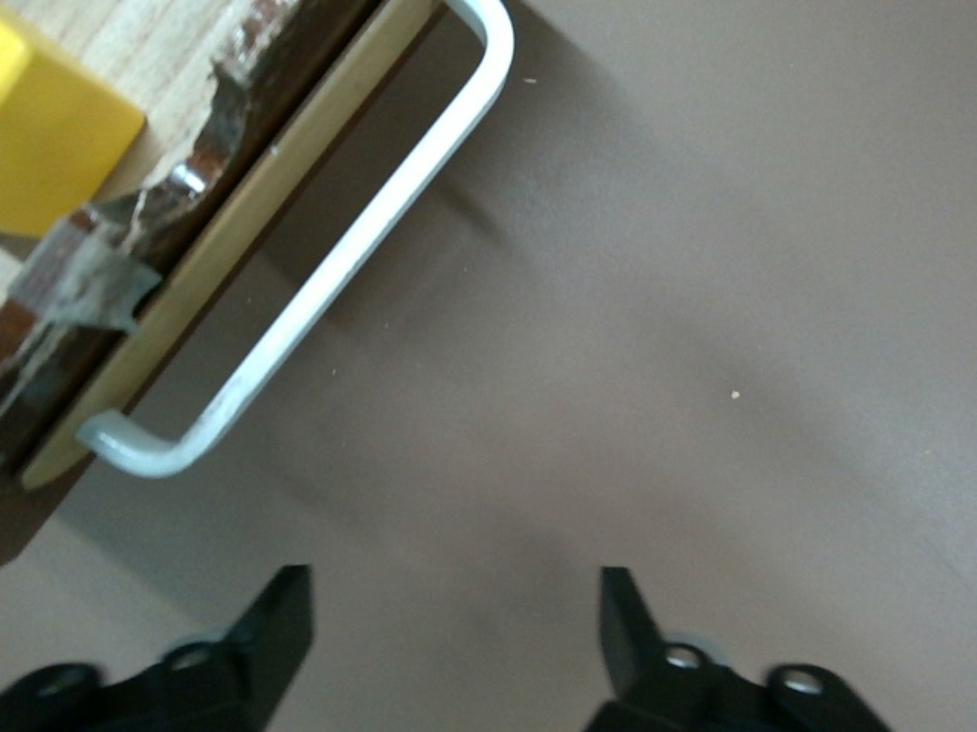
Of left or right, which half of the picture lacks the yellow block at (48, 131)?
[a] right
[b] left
[a]
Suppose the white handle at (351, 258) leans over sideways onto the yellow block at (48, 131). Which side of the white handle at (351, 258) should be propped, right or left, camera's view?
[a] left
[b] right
[a]
